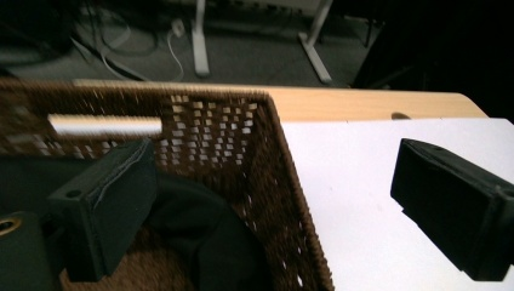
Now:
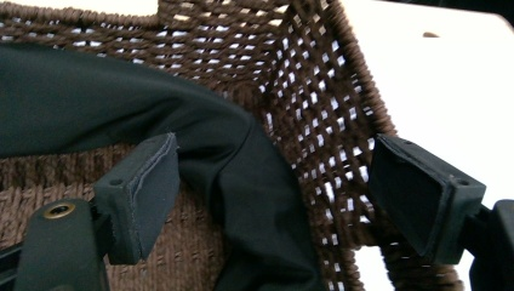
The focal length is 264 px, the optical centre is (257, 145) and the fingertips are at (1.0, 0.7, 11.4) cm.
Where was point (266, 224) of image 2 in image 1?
[230, 288]
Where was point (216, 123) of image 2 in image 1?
[196, 209]
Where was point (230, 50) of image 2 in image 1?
[216, 150]
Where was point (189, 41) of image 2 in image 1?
[184, 146]
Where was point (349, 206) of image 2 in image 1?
[299, 281]
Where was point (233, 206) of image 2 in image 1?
[205, 274]
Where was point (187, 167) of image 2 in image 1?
[176, 243]
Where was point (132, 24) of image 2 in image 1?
[145, 139]
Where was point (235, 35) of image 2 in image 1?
[218, 140]
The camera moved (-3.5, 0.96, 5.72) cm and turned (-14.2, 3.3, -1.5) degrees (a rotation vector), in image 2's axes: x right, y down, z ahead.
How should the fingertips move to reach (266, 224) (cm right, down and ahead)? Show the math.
Match in image 1: (230, 288)
Lens distortion: small
Without the rotation = (230, 288) rotated by (14.2, -3.3, 1.5) degrees = (215, 212)
Shift in x = 215 - 266 = -51 px
Pixels from centre = 215 - 257 = -42 px
Depth = (focal length · move right - pixels from centre · move ahead) / shift = (264 · (-3.5) - (-42) · 5.72) / (-51) = (-924 - (-240.24)) / (-51) = -683.76 / (-51) = 13.4 cm
Right of the camera = (x - centre x) · depth / focal length = (266 - 257) · 13.4 / 264 = 0.5 cm
Down from the camera = (y - centre y) · depth / focal length = (224 - 145) · 13.4 / 264 = 4.0 cm
Offset = (right, down, depth) - fingertips = (0.5, 4.0, 13.4) - (1.0, 0.7, 11.4) = (-0.5, 3.3, 2.0) cm
Would closing now pinch that exact spot? no
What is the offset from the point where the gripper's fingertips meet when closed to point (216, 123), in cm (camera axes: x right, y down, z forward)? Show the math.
Match in image 1: (196, 209)
Lens distortion: small
Without the rotation = (196, 209) rotated by (14.2, -3.3, 1.5) degrees = (181, 141)
Shift in x = 181 - 216 = -35 px
Pixels from centre = 181 - 257 = -76 px
Depth = (focal length · move right - pixels from centre · move ahead) / shift = (264 · (-3.5) - (-76) · 5.72) / (-35) = (-924 - (-434.72)) / (-35) = -489.28 / (-35) = 14.0 cm
Right of the camera = (x - centre x) · depth / focal length = (216 - 257) · 14.0 / 264 = -2.2 cm
Down from the camera = (y - centre y) · depth / focal length = (123 - 145) · 14.0 / 264 = -1.2 cm
Offset = (right, down, depth) - fingertips = (-2.2, -1.2, 14.0) - (1.0, 0.7, 11.4) = (-3.2, -1.9, 2.6) cm
Would closing now pinch that exact spot? no
